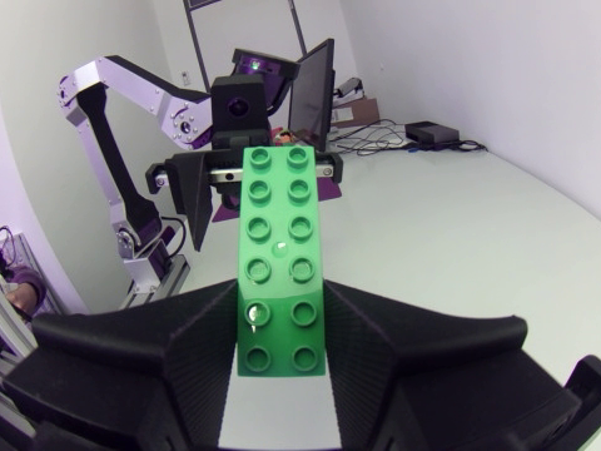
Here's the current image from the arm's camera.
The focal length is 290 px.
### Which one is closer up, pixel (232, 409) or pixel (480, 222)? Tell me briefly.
Pixel (232, 409) is in front.

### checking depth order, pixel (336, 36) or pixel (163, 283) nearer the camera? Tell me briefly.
Pixel (163, 283) is nearer the lens.

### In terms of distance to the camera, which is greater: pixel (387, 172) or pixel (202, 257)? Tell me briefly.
I'd go with pixel (387, 172).

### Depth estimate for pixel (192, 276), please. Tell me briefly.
I'd estimate 20.8in.

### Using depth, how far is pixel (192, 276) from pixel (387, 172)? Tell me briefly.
Roughly 23.5in in a straight line.

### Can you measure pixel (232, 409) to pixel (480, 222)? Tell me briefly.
Around 20.2in, point to point.

